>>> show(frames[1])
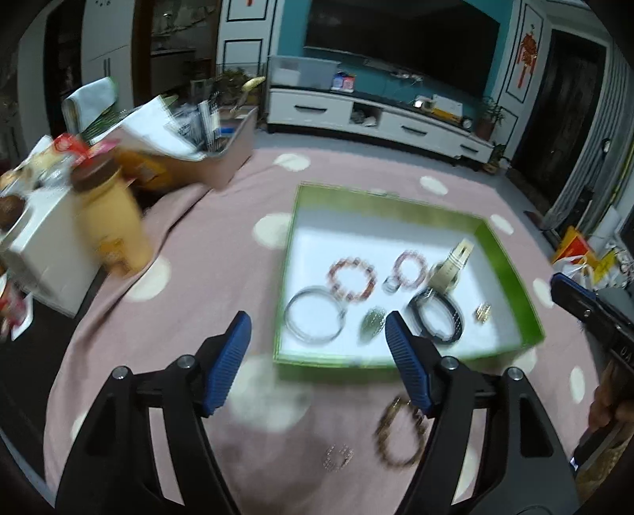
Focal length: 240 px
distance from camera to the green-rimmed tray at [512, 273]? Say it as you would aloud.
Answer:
Twenty-three centimetres.
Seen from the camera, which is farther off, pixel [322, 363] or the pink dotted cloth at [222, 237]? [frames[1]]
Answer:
The pink dotted cloth at [222, 237].
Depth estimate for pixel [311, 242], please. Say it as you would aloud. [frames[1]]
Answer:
Thirty-one centimetres.
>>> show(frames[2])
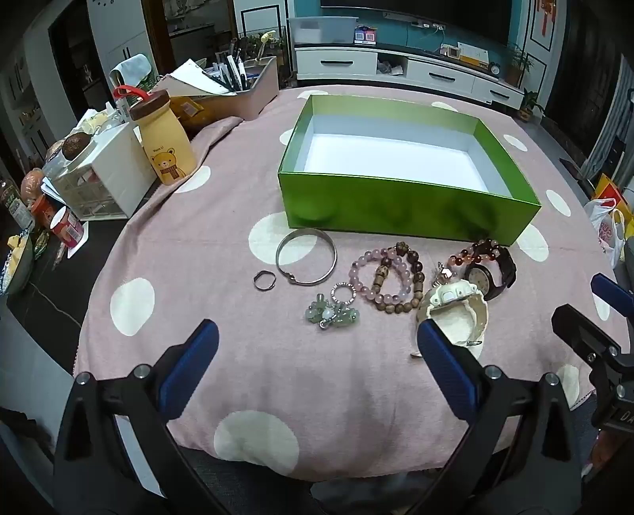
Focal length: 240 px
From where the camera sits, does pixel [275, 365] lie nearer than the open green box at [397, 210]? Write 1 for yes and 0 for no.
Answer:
1
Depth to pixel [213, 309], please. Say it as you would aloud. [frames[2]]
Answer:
Twenty-one centimetres.
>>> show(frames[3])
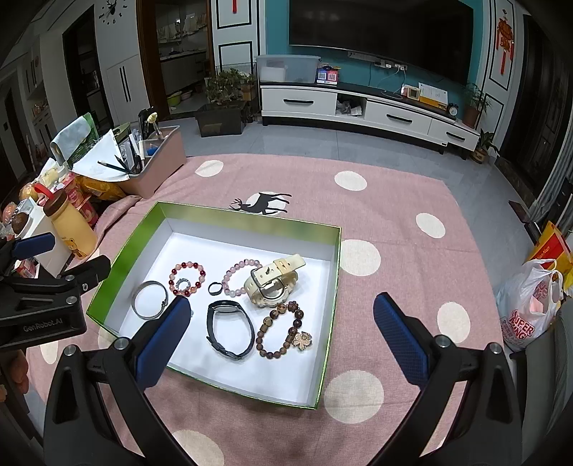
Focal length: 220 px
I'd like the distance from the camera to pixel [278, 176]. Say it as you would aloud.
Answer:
Forty-six centimetres.
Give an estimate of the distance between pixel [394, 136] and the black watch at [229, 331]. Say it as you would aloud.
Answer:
One hundred ninety-four centimetres.
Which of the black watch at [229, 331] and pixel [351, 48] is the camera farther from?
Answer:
Pixel [351, 48].
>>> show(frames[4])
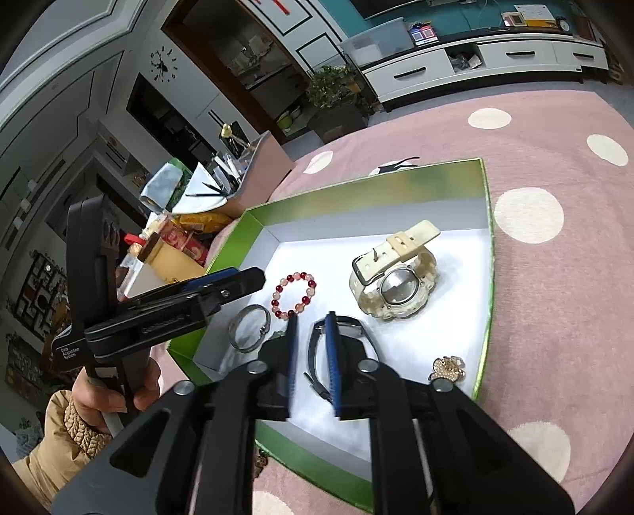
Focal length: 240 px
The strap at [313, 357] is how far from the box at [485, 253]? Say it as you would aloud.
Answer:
Sixteen centimetres.
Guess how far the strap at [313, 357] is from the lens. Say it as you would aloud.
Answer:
Nineteen centimetres.
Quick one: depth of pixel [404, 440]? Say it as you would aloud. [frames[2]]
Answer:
Fourteen centimetres.
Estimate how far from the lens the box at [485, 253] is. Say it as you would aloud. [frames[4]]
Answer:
Sixteen centimetres.
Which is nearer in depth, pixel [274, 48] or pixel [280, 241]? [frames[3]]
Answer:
Pixel [280, 241].
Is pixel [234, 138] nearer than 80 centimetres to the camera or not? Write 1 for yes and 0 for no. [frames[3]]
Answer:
0
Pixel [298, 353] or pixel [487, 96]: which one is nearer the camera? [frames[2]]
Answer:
Pixel [298, 353].
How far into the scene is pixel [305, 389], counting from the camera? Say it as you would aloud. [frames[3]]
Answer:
Twenty centimetres.
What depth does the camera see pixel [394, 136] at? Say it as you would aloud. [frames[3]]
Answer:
One hundred fifty-nine centimetres.
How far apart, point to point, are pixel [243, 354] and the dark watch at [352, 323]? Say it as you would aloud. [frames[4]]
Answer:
Fourteen centimetres.
